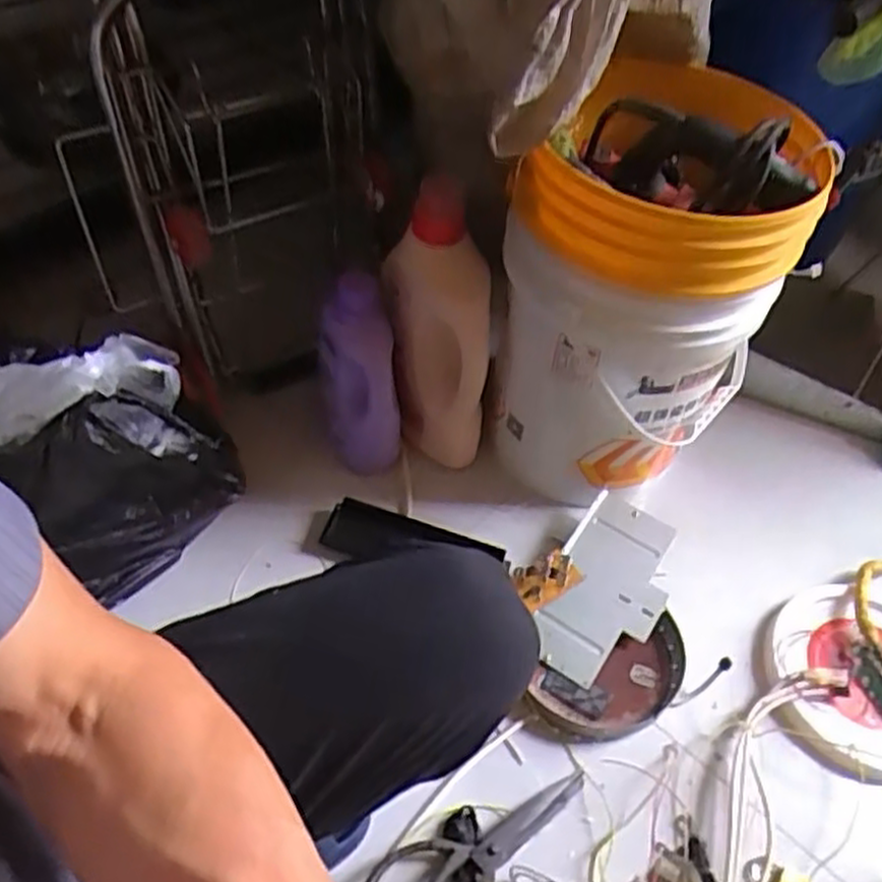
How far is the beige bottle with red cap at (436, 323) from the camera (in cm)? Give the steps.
Endpoints: (436, 176), (436, 463)
Actual size: about 36.0 cm
Apparent size = 463 - 176 = 287 px
Focal length: about 800 px
Depth = focal length * actual size / apparent size = 800 * 36.0 / 287 = 100.3 cm
